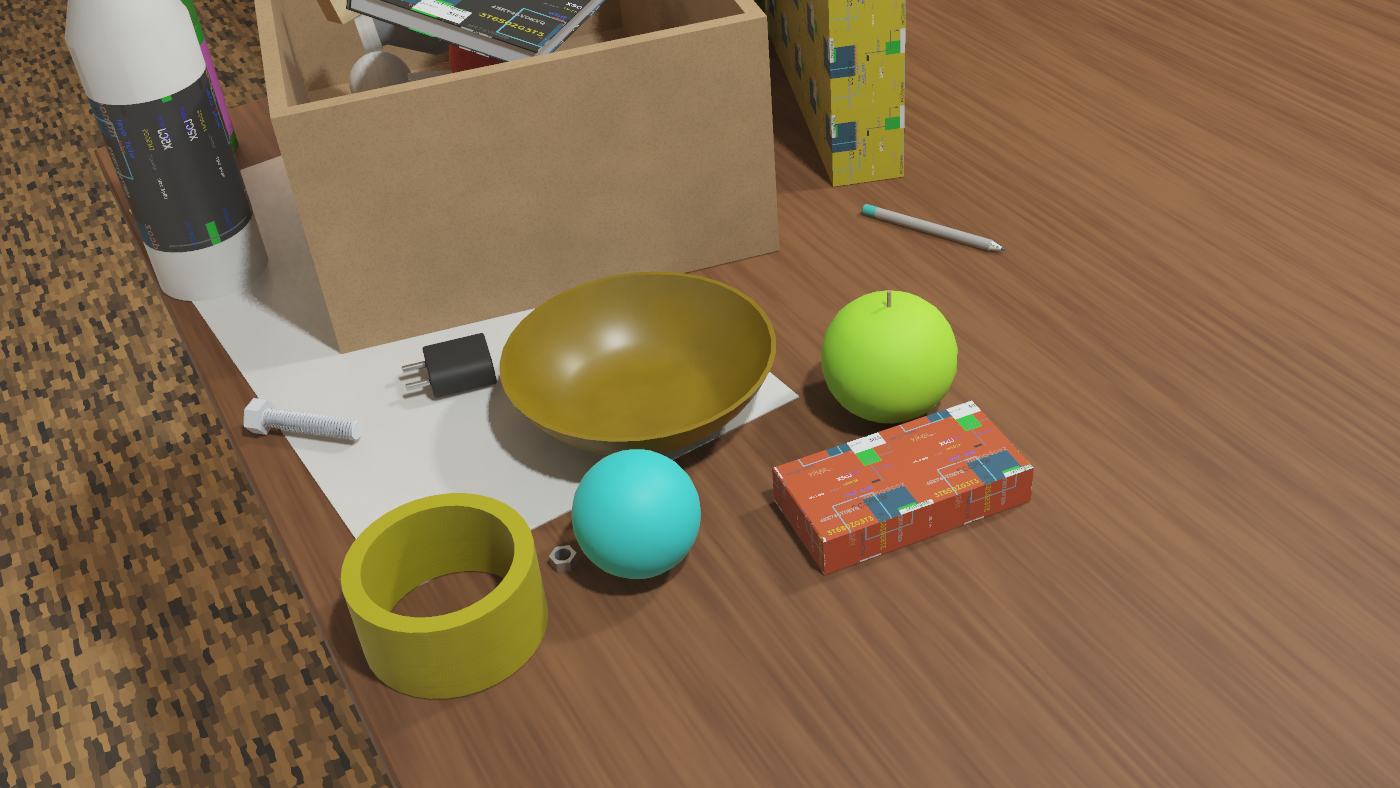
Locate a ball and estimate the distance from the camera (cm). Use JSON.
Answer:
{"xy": [636, 514], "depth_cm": 70.3}

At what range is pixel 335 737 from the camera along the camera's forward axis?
1.60m

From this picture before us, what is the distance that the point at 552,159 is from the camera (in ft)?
2.90

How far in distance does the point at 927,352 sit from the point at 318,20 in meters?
0.66

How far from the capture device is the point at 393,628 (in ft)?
2.19

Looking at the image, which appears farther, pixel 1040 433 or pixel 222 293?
pixel 222 293

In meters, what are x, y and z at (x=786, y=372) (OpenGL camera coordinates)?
(0.053, 0.013, -0.871)

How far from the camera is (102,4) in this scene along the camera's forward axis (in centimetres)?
85.9

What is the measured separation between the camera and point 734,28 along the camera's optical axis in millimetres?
866

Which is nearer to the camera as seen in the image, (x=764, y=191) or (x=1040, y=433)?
(x=1040, y=433)

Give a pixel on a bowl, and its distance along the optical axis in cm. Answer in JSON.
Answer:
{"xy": [638, 361], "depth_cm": 88.2}

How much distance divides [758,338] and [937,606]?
0.681ft

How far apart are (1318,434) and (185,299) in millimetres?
730

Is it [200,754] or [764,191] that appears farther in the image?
[200,754]

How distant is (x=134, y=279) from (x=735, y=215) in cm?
173.8

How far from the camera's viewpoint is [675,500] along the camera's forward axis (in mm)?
711

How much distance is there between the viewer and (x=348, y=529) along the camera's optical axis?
79.3cm

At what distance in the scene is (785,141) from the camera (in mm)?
1092

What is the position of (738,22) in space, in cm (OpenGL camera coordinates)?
(2.3, 22.5, -86.4)
